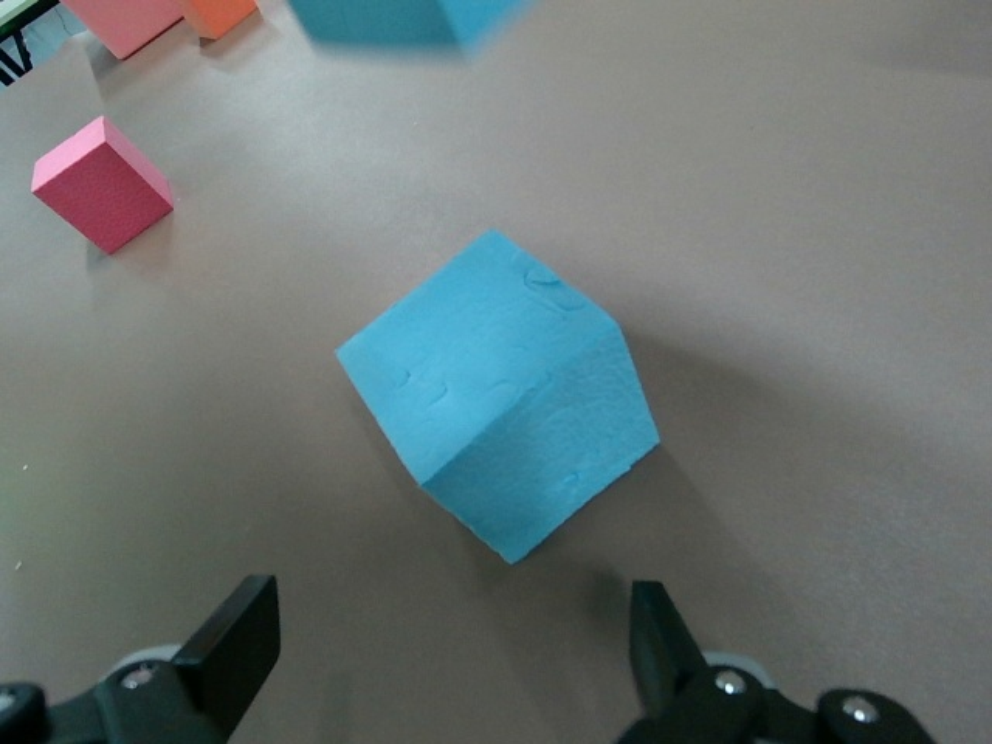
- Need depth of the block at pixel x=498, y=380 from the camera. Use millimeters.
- ~146 mm
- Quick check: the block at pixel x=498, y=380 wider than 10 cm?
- nope
